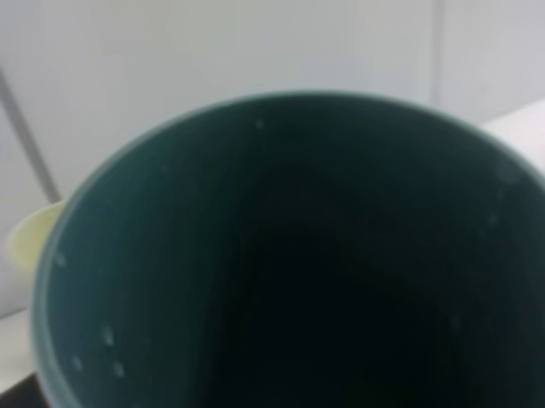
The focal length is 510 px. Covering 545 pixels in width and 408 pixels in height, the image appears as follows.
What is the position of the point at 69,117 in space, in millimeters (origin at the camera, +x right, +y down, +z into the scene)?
(-153, -66, 384)

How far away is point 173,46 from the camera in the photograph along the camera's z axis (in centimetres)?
40.0

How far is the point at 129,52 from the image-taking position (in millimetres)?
383

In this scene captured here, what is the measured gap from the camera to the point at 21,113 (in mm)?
365

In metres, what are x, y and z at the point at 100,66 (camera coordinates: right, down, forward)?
(-0.128, -0.102, 0.378)

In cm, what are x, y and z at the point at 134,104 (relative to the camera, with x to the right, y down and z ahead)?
(-11.1, -8.0, 40.4)

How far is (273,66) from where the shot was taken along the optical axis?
1.503ft

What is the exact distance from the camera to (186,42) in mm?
405

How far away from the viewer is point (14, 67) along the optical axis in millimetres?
350

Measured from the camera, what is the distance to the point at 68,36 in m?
0.357

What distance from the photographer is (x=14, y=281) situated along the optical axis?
404 millimetres

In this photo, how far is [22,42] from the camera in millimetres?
345
